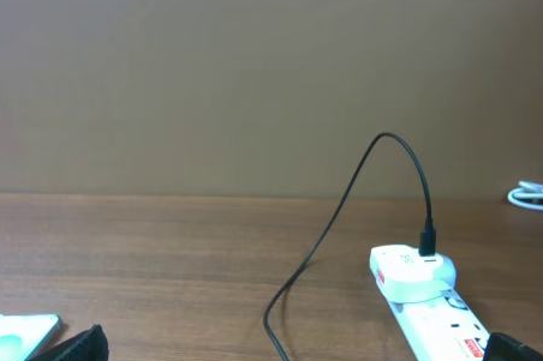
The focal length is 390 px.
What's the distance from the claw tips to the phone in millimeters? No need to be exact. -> 362 mm.
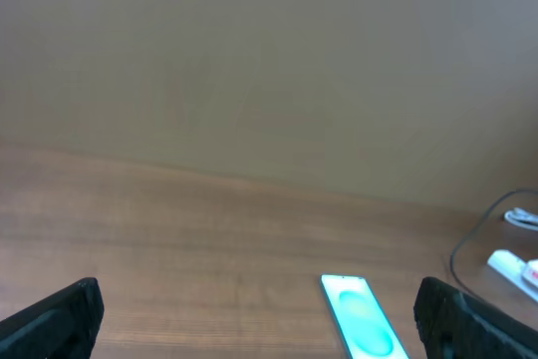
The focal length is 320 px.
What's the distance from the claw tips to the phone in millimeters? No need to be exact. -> 330 mm.
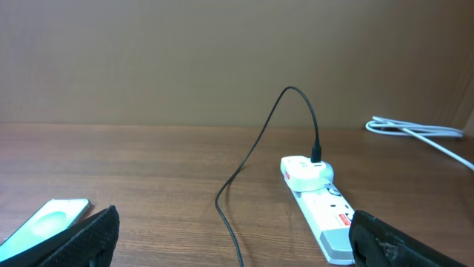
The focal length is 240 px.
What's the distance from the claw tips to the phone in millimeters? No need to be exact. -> 366 mm.
